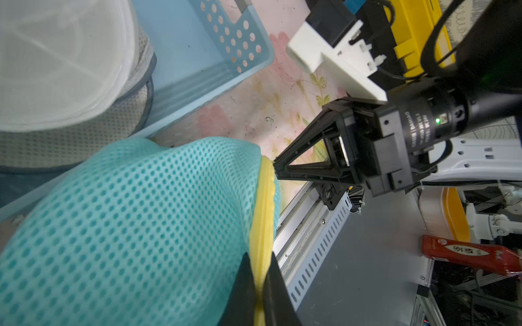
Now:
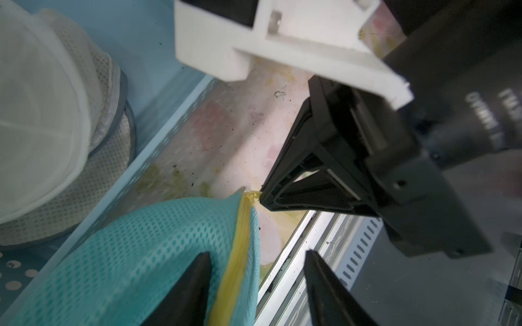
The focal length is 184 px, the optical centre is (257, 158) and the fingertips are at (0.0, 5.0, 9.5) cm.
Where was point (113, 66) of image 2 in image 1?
[150, 45]
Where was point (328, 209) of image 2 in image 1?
[322, 178]
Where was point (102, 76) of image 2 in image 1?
[139, 47]
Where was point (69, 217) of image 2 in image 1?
[59, 156]
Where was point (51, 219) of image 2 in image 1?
[39, 152]
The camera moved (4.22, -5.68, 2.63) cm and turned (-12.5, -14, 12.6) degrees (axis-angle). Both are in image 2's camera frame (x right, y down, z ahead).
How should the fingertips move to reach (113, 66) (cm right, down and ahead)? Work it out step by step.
Same point in image 1: (150, 45)
Lens distortion: small
Without the rotation = (150, 45) rotated by (12.5, 14, -12.6) degrees = (167, 24)
Shift in x = 167 - 113 = 54 px
Pixels from centre = 167 - 257 = -90 px
Depth = (focal length × move right - pixels from centre × move ahead) / shift = (184 × 4.22 - (-90) × 2.63) / 54 = (776.48 - (-236.7)) / 54 = 1013.18 / 54 = 18.8 cm
Right of the camera ≈ -14.8 cm
Down from the camera ≈ -8.8 cm
Offset = (right, down, depth) - fingertips = (-14.8, -8.8, 18.8) - (0.0, 5.0, 9.5) = (-14.8, -13.8, 9.3) cm
Would closing now pinch that exact spot? no
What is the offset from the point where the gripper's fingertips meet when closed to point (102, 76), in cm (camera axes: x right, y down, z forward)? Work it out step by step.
Same point in image 1: (139, 47)
Lens distortion: small
Without the rotation = (139, 47) rotated by (12.5, 14, -12.6) degrees = (158, 31)
Shift in x = 158 - 102 = 56 px
Pixels from centre = 158 - 257 = -99 px
Depth = (focal length × move right - pixels from centre × move ahead) / shift = (184 × 4.22 - (-99) × 2.63) / 56 = (776.48 - (-260.37)) / 56 = 1036.85 / 56 = 18.5 cm
Right of the camera ≈ -15.7 cm
Down from the camera ≈ -7.9 cm
Offset = (right, down, depth) - fingertips = (-15.7, -7.9, 18.5) - (0.0, 5.0, 9.5) = (-15.7, -12.9, 9.0) cm
Would closing now pinch that exact spot? no
